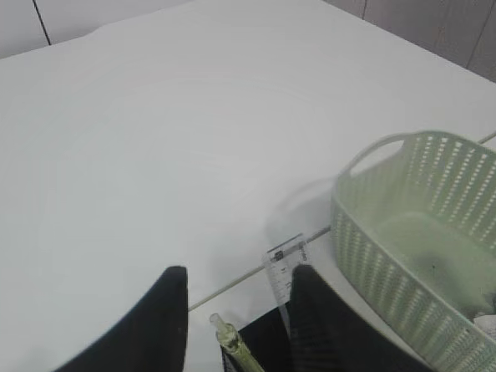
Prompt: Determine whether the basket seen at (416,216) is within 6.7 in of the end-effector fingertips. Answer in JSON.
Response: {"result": false}

